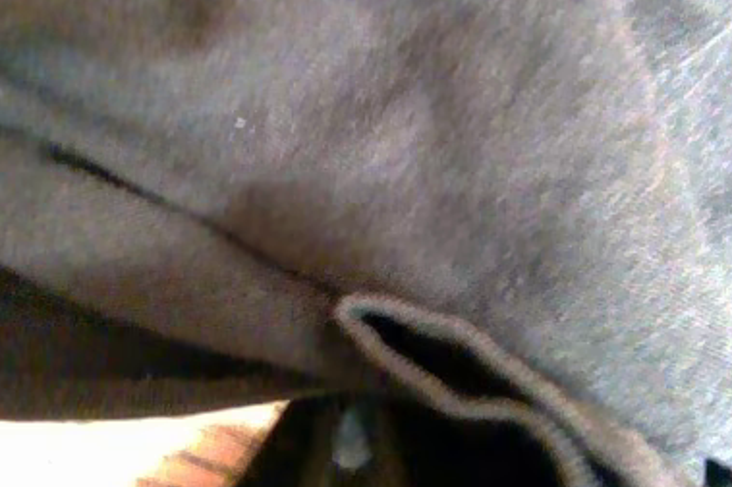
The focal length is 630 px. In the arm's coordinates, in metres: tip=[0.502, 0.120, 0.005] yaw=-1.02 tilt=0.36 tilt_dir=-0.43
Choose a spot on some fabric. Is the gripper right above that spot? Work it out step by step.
Fabric: pixel (460, 122)
Where the gripper would land: (333, 370)
Gap right in the image ~ 0.022 m
Gap up in the image ~ 0.041 m
Image right, in the arm's axes = (cos(yaw), sin(yaw)) = (cos(-1.02), sin(-1.02)) = (0.523, -0.852)
Image up, in the arm's axes = (-sin(yaw), cos(yaw)) = (0.852, 0.523)
Move = gap right * image right + gap up * image up = 0.022 * (0.523, -0.852) + 0.041 * (0.852, 0.523) = (0.046, 0.003) m
New position = tip + move = (0.502, 0.120) + (0.046, 0.003) = (0.548, 0.123) m
Distance to move = sqrt(0.046**2 + 0.003**2) = 0.046 m
Lined up (within 0.02 m)? 0.046 >= 0.02, so no
